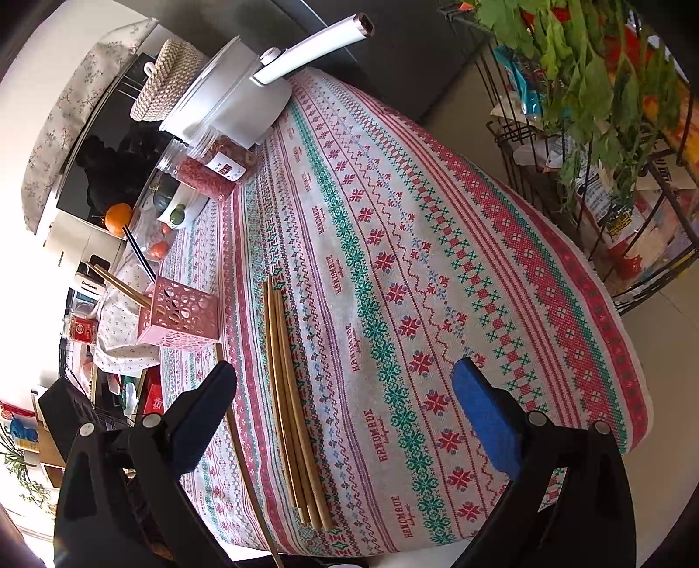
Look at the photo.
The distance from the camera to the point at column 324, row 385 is 21.0 cm.
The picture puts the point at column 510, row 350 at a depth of 13.5 cm.
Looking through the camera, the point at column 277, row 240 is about 30.6 cm away.
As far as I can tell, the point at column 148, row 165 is 50.1 cm from the camera.
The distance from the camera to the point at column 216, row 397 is 9.0 cm.
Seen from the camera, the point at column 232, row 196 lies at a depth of 42.3 cm.
